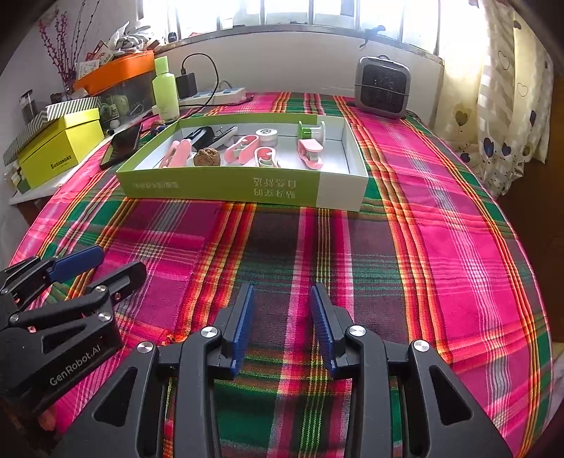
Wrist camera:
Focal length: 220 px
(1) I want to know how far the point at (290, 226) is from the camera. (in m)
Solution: 0.165 m
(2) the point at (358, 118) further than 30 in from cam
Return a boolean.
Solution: False
